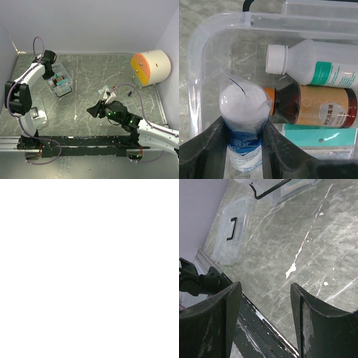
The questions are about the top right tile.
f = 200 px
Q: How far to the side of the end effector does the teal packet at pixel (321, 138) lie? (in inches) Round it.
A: Right 3 inches.
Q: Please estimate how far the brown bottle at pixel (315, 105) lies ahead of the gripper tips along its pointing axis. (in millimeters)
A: 41 millimeters.
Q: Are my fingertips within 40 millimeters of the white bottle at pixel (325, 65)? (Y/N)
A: N.
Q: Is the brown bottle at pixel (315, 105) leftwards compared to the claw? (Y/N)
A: N.
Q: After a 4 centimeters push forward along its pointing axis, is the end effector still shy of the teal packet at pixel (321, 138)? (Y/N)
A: N.
